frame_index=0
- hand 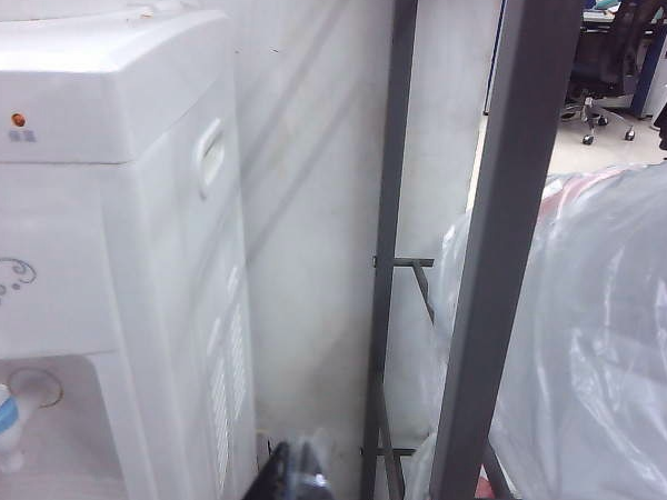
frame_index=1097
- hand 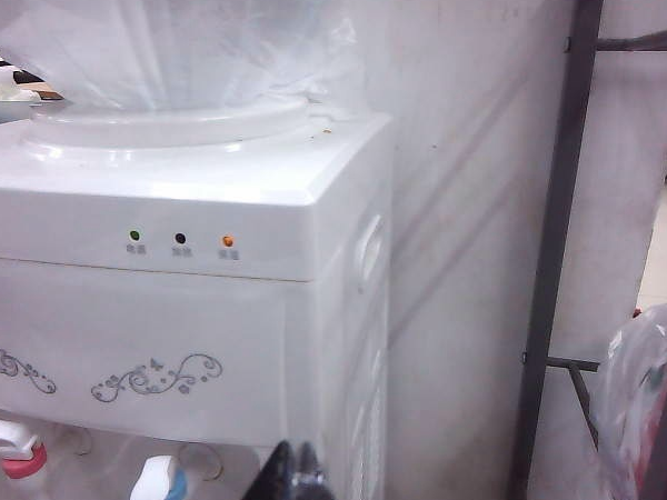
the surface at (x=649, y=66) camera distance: 42 centimeters
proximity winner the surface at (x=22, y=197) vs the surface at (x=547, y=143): the surface at (x=22, y=197)
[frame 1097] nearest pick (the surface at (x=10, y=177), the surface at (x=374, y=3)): the surface at (x=10, y=177)
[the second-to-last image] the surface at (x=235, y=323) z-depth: 52 centimeters
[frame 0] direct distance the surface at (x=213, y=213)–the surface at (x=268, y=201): 15 centimeters
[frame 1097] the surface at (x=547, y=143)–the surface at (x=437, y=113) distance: 10 centimeters
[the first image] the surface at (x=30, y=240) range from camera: 23 centimeters
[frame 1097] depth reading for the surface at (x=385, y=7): 46 centimeters
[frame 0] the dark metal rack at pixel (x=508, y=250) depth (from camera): 20 centimeters
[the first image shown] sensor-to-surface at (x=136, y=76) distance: 22 centimeters
